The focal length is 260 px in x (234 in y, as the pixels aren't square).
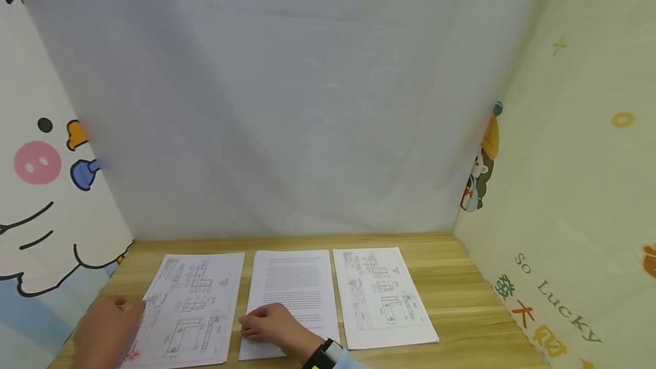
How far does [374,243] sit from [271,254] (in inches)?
12.45

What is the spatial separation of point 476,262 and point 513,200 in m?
0.26

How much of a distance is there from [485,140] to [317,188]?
0.50m

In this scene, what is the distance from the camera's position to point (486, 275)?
749mm

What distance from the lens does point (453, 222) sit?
2.956 feet

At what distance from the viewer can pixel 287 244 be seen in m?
0.77

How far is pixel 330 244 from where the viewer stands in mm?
797

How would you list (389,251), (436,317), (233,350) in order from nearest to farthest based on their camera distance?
(233,350)
(436,317)
(389,251)

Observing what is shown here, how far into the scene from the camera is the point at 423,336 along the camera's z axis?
0.59 metres

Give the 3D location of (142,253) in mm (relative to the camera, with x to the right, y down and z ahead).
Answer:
(-533, 210, 733)

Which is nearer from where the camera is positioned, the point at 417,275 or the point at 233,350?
the point at 233,350

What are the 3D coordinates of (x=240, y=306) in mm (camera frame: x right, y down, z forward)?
(-219, 321, 624)

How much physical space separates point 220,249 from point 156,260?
0.17 m

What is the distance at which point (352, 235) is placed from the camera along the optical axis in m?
0.82

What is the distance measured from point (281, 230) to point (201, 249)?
244 mm

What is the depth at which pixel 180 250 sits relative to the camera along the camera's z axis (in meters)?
0.75

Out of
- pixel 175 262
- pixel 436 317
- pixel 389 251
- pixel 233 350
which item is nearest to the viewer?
pixel 233 350

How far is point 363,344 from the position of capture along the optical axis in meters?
0.57

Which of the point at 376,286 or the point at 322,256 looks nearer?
the point at 376,286

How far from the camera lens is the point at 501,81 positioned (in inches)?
26.94

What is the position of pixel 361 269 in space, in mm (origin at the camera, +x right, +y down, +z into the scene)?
(83, 266, 746)

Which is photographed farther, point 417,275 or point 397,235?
point 397,235

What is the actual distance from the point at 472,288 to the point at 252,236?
63.8cm
